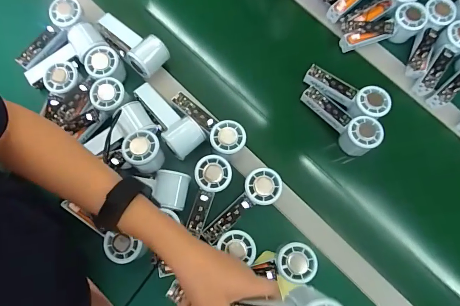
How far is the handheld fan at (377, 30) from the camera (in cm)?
62.8
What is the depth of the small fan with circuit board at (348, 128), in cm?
58.1
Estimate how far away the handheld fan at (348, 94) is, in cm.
58.8
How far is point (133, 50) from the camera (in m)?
0.565
